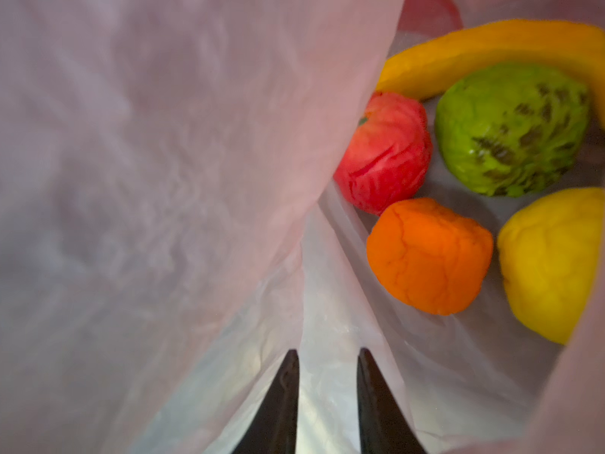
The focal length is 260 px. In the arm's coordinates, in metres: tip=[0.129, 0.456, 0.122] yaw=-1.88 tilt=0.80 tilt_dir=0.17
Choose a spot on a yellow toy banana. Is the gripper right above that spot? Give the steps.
Yellow toy banana: pixel (515, 42)
Where the gripper would land: (380, 325)
Error right in the picture ~ 0.095 m
Error up in the picture ~ 0.154 m
Picture right, in the arm's axes = (cos(yaw), sin(yaw)) = (cos(-1.88), sin(-1.88)) = (-0.304, -0.953)
Picture up, in the arm's axes = (-sin(yaw), cos(yaw)) = (0.953, -0.304)
Move = error right * picture right + error up * picture up = 0.095 * (-0.304, -0.953) + 0.154 * (0.953, -0.304) = (0.118, -0.137) m
New position = tip + move = (0.129, 0.456) + (0.118, -0.137) = (0.247, 0.319) m
Distance to move = sqrt(0.118**2 + (-0.137)**2) = 0.181 m
Lined up (within 0.02 m)? 0.181 >= 0.02, so no
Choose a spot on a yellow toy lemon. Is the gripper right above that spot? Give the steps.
Yellow toy lemon: pixel (550, 263)
Where the gripper would land: (380, 325)
Error right in the picture ~ 0.089 m
Error up in the picture ~ 0.036 m
Picture right, in the arm's axes = (cos(yaw), sin(yaw)) = (cos(-1.88), sin(-1.88)) = (-0.304, -0.953)
Picture up, in the arm's axes = (-sin(yaw), cos(yaw)) = (0.953, -0.304)
Move = error right * picture right + error up * picture up = 0.089 * (-0.304, -0.953) + 0.036 * (0.953, -0.304) = (0.007, -0.096) m
New position = tip + move = (0.129, 0.456) + (0.007, -0.096) = (0.136, 0.360) m
Distance to move = sqrt(0.007**2 + (-0.096)**2) = 0.096 m
Lined up (within 0.02 m)? 0.096 >= 0.02, so no
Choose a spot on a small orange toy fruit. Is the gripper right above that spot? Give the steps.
Small orange toy fruit: pixel (428, 255)
Where the gripper would land: (380, 325)
Error right in the picture ~ 0.038 m
Error up in the picture ~ 0.041 m
Picture right, in the arm's axes = (cos(yaw), sin(yaw)) = (cos(-1.88), sin(-1.88)) = (-0.304, -0.953)
Picture up, in the arm's axes = (-sin(yaw), cos(yaw)) = (0.953, -0.304)
Move = error right * picture right + error up * picture up = 0.038 * (-0.304, -0.953) + 0.041 * (0.953, -0.304) = (0.028, -0.049) m
New position = tip + move = (0.129, 0.456) + (0.028, -0.049) = (0.157, 0.407) m
Distance to move = sqrt(0.028**2 + (-0.049)**2) = 0.056 m
Lined up (within 0.02 m)? 0.056 >= 0.02, so no
